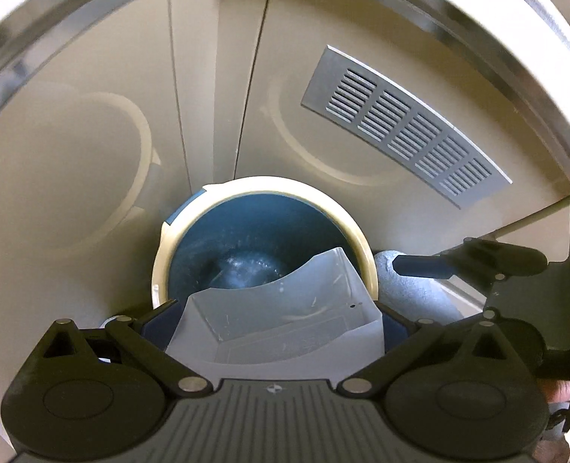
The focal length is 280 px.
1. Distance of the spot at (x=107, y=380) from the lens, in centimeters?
5 centimeters.
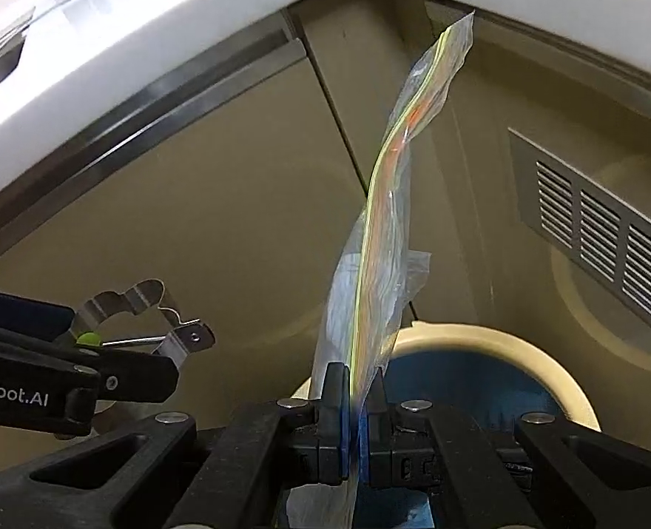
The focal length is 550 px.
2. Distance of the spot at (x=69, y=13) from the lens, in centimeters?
43 centimeters.
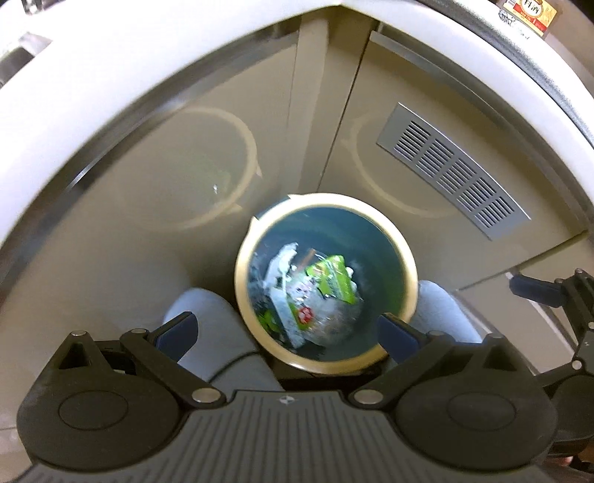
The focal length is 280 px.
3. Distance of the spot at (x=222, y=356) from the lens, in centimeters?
28 centimeters.
